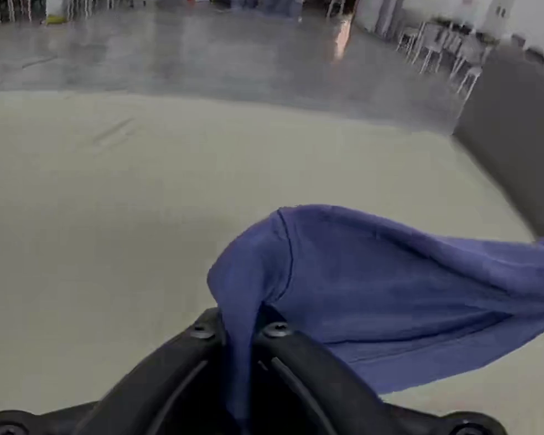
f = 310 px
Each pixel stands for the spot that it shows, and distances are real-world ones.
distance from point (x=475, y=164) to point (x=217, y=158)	1.04 metres
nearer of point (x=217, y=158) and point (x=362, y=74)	point (x=217, y=158)
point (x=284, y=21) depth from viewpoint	4.72 metres
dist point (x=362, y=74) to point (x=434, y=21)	2.80 metres
